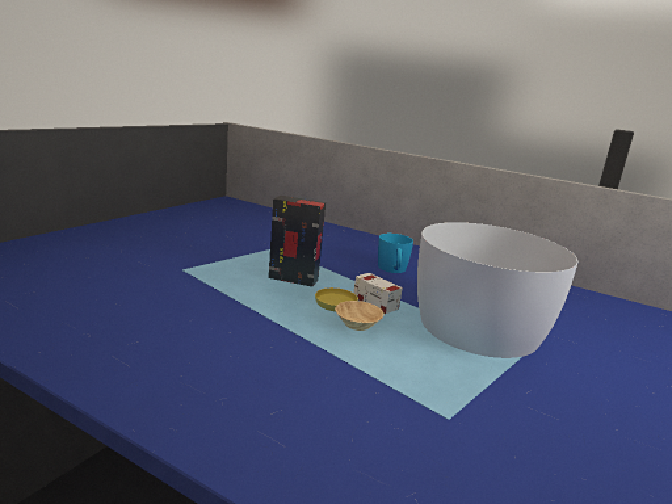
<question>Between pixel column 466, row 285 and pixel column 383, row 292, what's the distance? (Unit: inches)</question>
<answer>7.2 in</answer>
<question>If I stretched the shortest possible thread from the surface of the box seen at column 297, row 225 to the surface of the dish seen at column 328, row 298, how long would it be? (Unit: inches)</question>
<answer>1.6 in</answer>
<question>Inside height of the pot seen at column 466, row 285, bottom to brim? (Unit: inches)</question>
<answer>6.1 in</answer>
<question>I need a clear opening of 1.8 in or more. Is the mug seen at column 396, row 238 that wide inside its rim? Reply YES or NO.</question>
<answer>YES</answer>
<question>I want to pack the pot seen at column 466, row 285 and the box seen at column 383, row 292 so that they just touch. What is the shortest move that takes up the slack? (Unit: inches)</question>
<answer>1.1 in</answer>
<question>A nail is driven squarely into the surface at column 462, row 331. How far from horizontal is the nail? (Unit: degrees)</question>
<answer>14°</answer>
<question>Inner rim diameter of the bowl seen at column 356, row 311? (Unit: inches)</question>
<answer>3.1 in</answer>
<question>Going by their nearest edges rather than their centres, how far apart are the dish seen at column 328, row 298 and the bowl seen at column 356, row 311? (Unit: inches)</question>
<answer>0.4 in</answer>
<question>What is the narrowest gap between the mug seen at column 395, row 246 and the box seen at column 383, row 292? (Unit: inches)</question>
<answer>4.7 in</answer>
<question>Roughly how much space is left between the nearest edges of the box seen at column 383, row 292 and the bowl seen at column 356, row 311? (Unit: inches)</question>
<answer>1.3 in</answer>
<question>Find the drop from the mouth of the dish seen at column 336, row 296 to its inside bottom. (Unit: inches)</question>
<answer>0.4 in</answer>
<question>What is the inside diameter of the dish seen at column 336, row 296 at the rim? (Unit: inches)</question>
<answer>3.0 in</answer>
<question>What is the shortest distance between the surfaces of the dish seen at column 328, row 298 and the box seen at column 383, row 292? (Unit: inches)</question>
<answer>0.3 in</answer>
